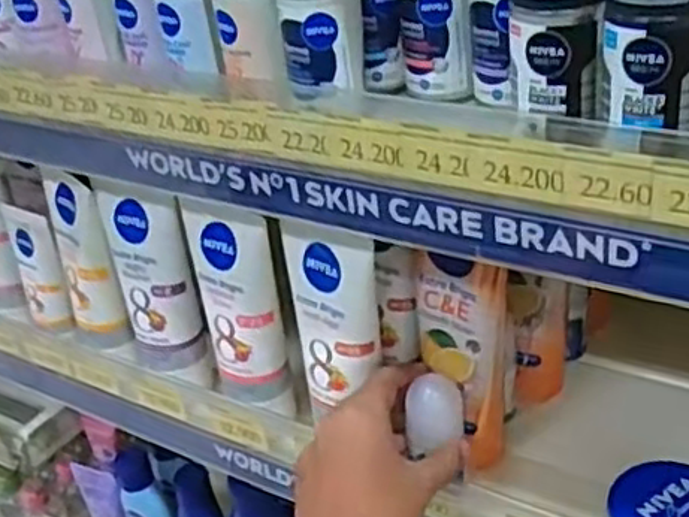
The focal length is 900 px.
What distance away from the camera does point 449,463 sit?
1.685 feet

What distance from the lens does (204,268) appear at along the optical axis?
23.71 inches

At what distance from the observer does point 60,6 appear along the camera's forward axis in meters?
0.521

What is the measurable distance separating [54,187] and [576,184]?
17.22 inches

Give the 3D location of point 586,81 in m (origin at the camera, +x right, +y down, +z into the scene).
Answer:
(0.100, -0.073, 0.368)

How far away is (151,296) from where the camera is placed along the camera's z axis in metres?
0.652

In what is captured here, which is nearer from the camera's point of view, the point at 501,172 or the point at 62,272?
the point at 501,172

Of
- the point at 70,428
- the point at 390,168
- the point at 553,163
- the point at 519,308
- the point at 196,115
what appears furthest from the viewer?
the point at 70,428

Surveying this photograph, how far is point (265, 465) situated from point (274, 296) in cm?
14.6

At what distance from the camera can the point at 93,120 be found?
53.9cm

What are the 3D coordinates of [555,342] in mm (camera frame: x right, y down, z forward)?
(149, 60, 632)

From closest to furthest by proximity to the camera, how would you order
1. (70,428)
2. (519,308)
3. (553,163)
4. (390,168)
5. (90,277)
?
1. (553,163)
2. (390,168)
3. (519,308)
4. (90,277)
5. (70,428)

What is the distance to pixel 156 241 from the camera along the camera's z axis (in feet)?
2.083

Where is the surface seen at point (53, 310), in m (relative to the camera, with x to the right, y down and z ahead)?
(-0.236, 0.042, 0.742)

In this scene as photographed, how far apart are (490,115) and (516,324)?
0.838 feet

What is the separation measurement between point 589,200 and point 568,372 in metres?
0.316

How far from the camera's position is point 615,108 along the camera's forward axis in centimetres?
35.8

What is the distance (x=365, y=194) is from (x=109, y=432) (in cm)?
59.1

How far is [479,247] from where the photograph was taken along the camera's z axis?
1.400 feet

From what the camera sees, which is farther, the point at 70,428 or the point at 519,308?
the point at 70,428

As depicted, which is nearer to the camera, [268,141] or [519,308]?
[268,141]

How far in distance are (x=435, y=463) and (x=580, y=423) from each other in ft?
0.602

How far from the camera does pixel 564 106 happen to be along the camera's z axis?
0.371 meters
